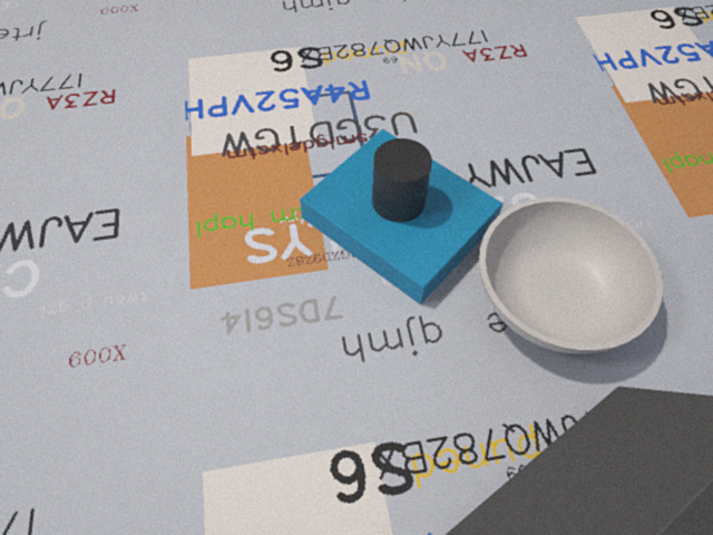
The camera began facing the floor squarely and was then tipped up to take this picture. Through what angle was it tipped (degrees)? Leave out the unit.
32
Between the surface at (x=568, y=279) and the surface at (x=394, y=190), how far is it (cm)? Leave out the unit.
11
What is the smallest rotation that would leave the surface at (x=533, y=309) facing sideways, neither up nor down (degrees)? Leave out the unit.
90
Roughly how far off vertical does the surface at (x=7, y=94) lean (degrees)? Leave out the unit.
90
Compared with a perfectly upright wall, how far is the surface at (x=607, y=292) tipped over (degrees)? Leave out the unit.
59
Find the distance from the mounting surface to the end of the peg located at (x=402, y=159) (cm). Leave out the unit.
3
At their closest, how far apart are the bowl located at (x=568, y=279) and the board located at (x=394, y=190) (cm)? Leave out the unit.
1
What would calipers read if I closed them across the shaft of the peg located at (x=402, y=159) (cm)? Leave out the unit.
3
